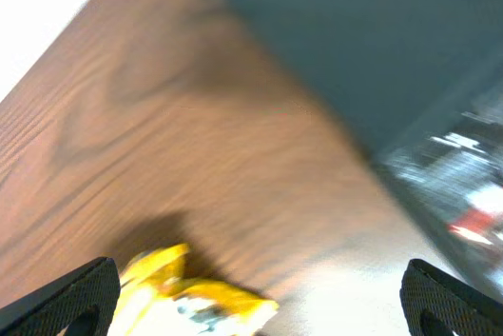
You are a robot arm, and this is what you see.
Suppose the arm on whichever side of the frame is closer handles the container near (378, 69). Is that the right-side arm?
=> yes
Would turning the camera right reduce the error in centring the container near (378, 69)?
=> yes
